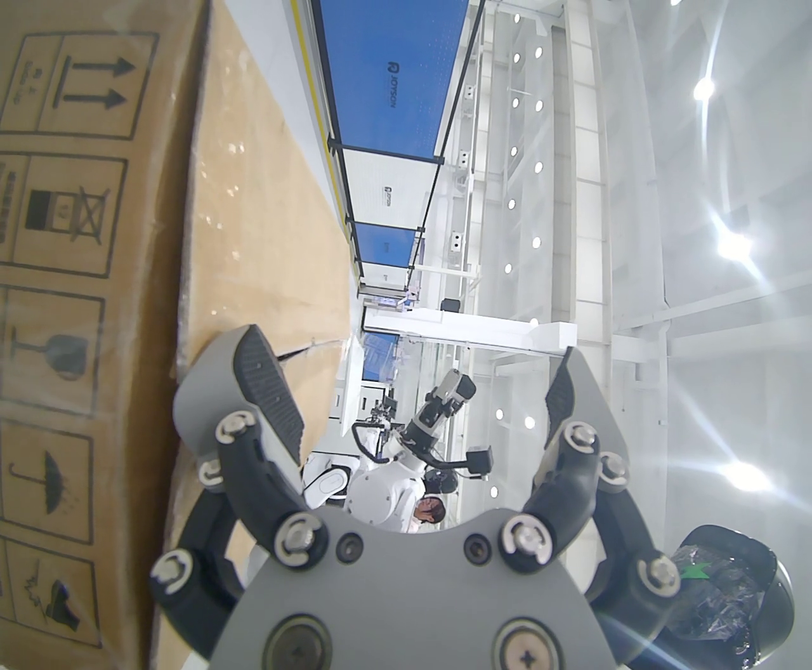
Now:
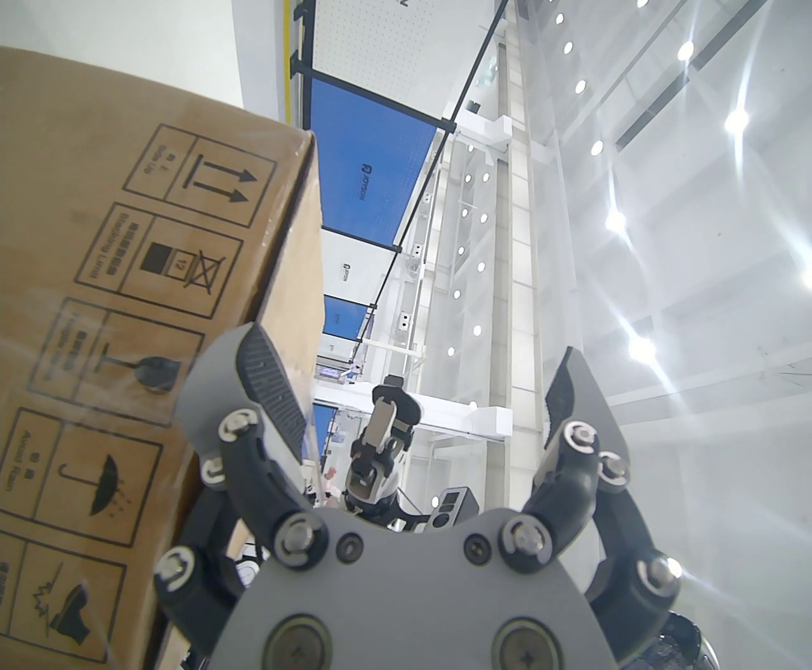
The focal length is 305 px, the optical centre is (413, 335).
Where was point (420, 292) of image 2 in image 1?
[471, 207]
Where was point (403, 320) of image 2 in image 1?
[455, 240]
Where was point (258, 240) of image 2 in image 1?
[145, 154]
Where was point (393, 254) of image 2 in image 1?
[435, 167]
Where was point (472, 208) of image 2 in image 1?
[524, 95]
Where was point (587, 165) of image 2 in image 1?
[666, 17]
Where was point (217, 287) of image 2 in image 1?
[106, 233]
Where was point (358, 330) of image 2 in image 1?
[409, 257]
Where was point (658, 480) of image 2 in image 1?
[740, 390]
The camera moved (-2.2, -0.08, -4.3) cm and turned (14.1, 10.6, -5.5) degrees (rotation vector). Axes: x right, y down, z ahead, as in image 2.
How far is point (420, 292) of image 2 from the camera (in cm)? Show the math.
Same point in image 1: (471, 207)
Lens distortion: small
With the camera's turn undone = (471, 207) rotated by (-14.1, -10.6, 5.5) degrees = (419, 293)
Parallax in x = 419 − 420 = -1 px, too small to triangulate
Depth ≈ 738.7 cm
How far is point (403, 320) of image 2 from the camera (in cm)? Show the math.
Same point in image 1: (455, 240)
Lens distortion: small
With the camera's turn undone = (455, 240) rotated by (-14.1, -10.6, 5.5) degrees = (402, 320)
Parallax in x = 402 − 403 = -1 px, too small to triangulate
Depth ≈ 714.7 cm
